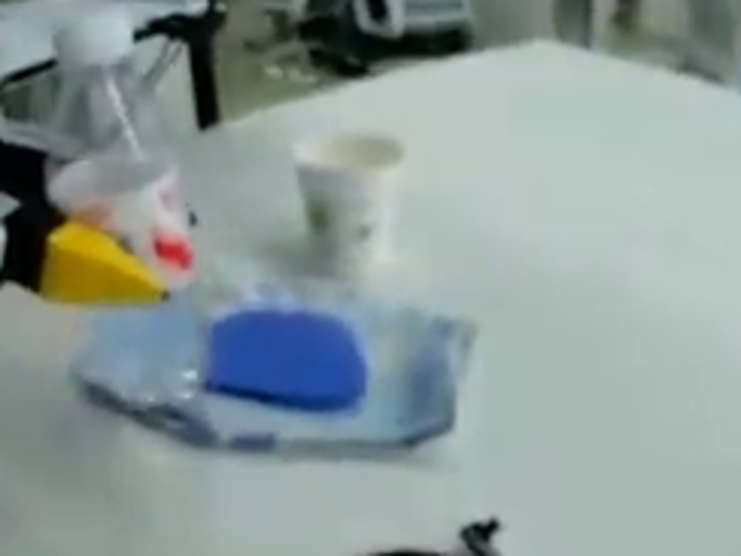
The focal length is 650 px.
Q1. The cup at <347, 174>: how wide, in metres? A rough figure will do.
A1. Just about 0.06 m.

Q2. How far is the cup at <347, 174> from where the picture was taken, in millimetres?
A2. Its depth is about 381 mm.

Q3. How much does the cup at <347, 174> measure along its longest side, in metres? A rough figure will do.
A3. I'd say 0.10 m.

